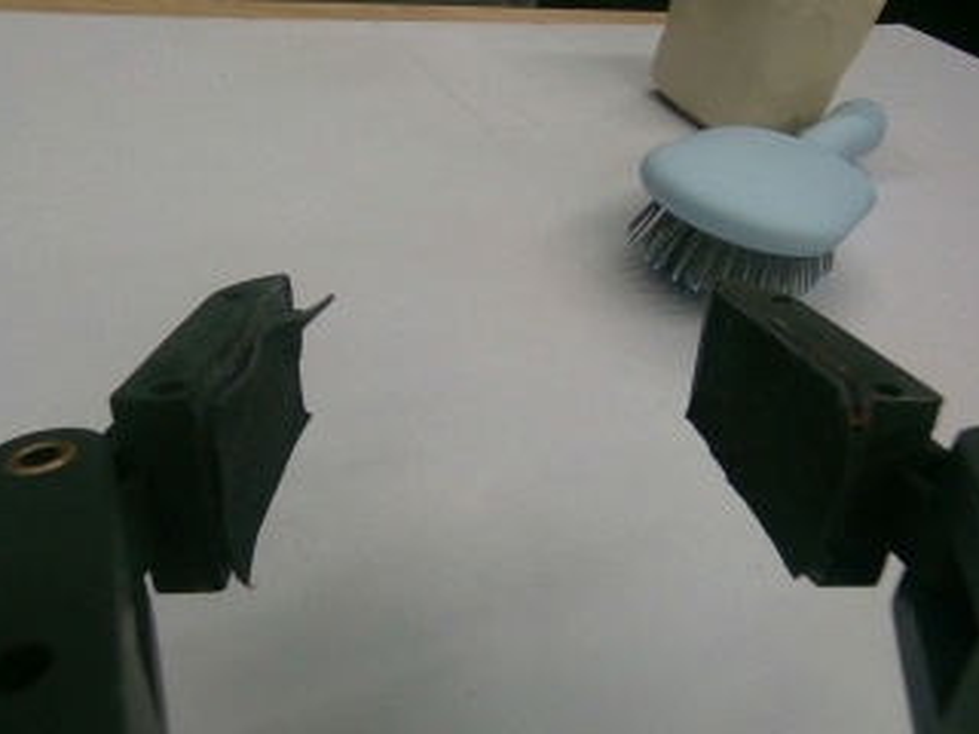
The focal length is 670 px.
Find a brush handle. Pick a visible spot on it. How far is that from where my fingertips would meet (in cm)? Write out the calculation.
Where the fingertips would meet: at (494, 338), depth ≈ 10.8 cm
Brush handle: at (848, 129), depth ≈ 31.6 cm
Ahead = object depth - fingertip depth = 31.6 - 10.8 = 20.8 cm
Right of the fingertips ≈ 17.9 cm
Down from the fingertips ≈ -10.9 cm
Distance = sqrt(ahead^2 + right^2 + down^2) = sqrt(20.8^2 + 17.9^2 + (-10.9)^2) = 29.5 cm
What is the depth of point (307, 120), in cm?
29.9
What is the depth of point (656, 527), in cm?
16.6
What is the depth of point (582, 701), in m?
0.132
